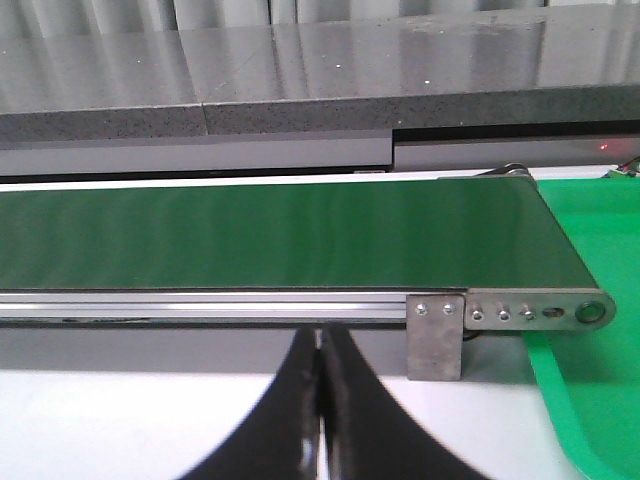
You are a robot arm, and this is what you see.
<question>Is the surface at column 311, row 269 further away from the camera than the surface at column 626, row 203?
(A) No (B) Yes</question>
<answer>(A) No</answer>
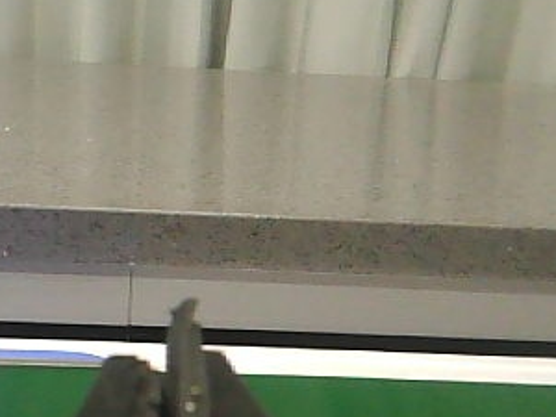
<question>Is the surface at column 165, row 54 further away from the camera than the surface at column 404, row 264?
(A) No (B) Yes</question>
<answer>(B) Yes</answer>
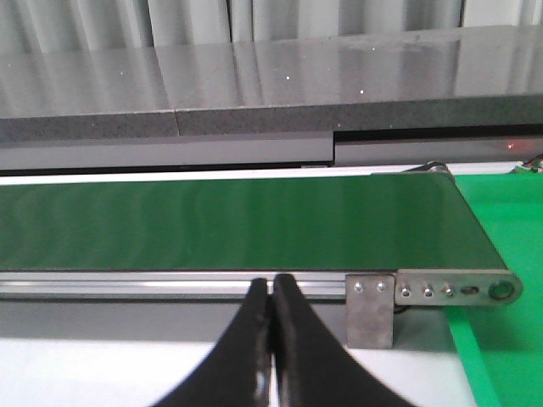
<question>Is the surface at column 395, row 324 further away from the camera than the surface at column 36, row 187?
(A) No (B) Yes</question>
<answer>(A) No</answer>
